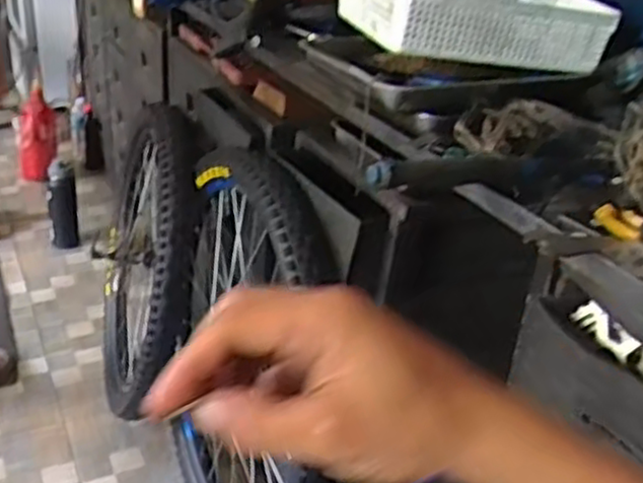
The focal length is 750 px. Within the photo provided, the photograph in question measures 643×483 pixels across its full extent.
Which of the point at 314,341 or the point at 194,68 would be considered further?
the point at 194,68

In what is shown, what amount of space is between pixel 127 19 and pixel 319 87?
4.633 ft

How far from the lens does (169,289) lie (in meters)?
1.36

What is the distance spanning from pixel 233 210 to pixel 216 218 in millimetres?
84

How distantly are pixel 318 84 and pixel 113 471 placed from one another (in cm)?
91.7

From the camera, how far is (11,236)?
2414mm

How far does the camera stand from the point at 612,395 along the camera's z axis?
0.67 meters

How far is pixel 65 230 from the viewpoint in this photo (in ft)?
7.70

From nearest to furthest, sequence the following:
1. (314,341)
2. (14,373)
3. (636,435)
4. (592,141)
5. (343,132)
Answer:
(314,341) → (636,435) → (592,141) → (343,132) → (14,373)

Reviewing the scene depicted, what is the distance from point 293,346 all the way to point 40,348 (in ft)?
5.83

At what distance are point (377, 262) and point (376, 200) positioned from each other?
0.322 feet

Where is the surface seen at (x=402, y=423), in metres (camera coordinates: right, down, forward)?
(0.033, 0.075, 0.310)

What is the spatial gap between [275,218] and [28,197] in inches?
73.35

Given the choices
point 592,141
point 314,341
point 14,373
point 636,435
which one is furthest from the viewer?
point 14,373

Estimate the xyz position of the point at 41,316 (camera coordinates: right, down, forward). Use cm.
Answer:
(-77.8, 20.7, 206.8)

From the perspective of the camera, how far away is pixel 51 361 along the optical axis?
6.169ft

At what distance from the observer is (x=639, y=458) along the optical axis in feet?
2.17

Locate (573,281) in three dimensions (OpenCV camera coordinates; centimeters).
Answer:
(25.1, 4.0, 74.8)

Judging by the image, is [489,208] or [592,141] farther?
[592,141]

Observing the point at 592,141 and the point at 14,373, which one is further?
the point at 14,373

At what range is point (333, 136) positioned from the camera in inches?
47.85

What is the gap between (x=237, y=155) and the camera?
50.18 inches

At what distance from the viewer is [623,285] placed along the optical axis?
2.208 ft
